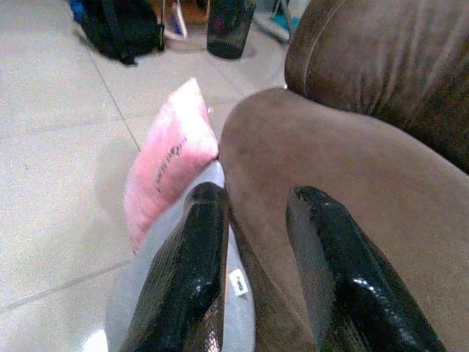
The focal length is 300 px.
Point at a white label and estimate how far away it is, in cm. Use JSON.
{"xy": [237, 278], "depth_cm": 36.0}
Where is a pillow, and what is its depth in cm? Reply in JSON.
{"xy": [181, 144], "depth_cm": 54.4}
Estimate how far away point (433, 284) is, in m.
0.357
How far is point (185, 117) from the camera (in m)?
0.579
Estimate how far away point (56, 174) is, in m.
0.829
